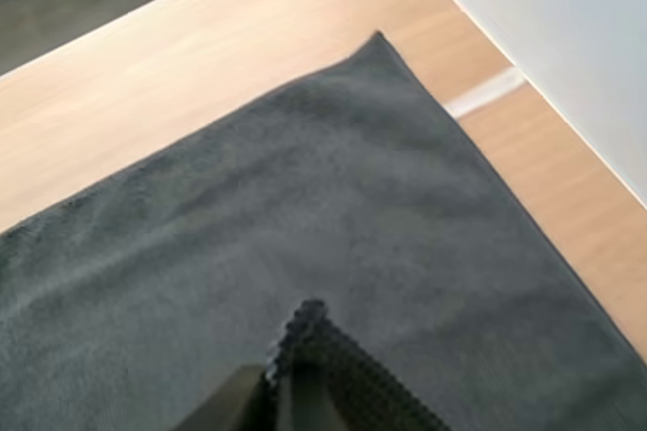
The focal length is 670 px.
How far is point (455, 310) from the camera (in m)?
0.295
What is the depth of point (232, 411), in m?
0.093
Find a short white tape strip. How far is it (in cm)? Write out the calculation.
Location: (509, 80)
Edge pixels: (450, 113), (521, 73)
Span in the image = √((521 - 450)² + (113 - 73)²) = 81 px
Real span ≈ 4.4 cm
Depth = focal length · real span / span in the image = 670 · 4.4 / 81 = 36.4 cm
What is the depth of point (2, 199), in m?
0.404
